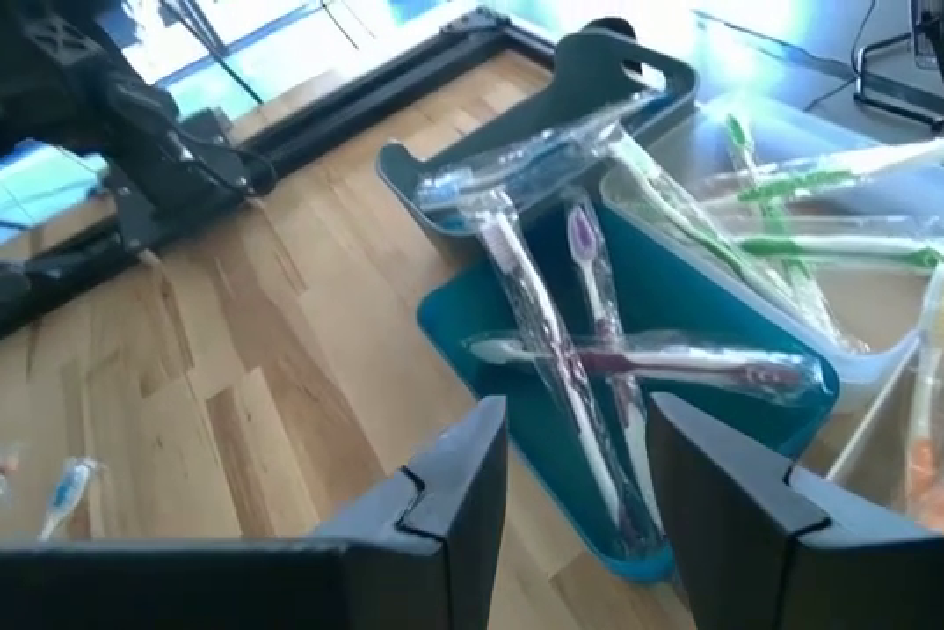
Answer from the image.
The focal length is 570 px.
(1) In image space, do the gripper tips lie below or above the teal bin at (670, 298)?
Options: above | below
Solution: below
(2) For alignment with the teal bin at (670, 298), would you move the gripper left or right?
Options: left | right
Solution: right
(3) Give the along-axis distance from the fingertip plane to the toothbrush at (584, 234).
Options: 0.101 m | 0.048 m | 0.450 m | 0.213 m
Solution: 0.213 m
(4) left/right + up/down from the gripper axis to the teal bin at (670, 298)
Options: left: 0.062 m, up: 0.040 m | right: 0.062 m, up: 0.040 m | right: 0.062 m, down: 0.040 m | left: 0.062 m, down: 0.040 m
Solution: right: 0.062 m, down: 0.040 m
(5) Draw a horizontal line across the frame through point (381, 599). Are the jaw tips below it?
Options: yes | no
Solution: no
